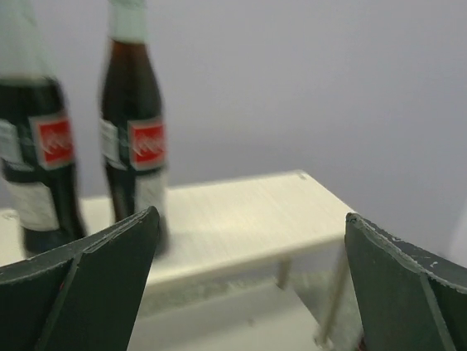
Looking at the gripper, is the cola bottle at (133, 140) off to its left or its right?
left
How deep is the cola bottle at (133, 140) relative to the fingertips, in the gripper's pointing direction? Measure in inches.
~5.4 in
